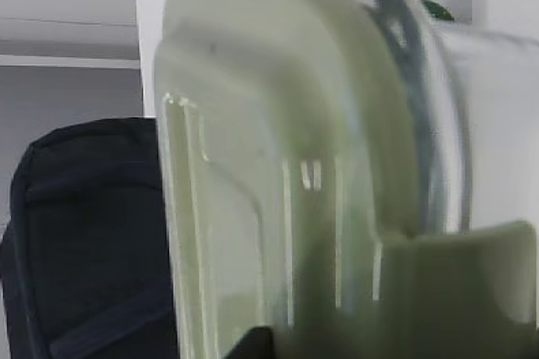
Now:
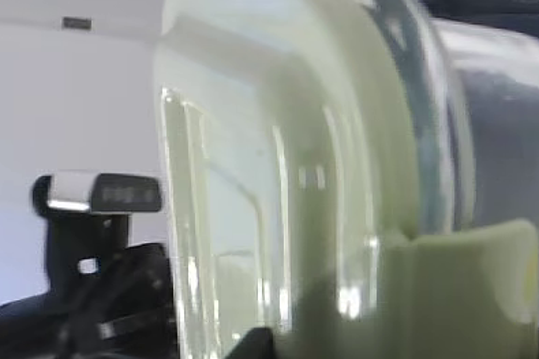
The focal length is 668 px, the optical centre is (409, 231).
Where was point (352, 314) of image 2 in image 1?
moved
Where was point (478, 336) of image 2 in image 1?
moved
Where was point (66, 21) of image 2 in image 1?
out of view
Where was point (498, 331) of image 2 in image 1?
moved
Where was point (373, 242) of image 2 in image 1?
moved
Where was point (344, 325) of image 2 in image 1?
moved
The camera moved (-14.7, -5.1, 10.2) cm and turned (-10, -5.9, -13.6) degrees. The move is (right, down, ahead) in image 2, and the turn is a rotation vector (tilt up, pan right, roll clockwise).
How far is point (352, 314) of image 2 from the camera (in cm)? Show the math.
In image 1: it moved, so can't triangulate
Depth by eye: about 9.0 cm
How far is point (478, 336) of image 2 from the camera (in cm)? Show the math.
In image 1: it moved, so can't triangulate
Depth by eye: about 9.1 cm
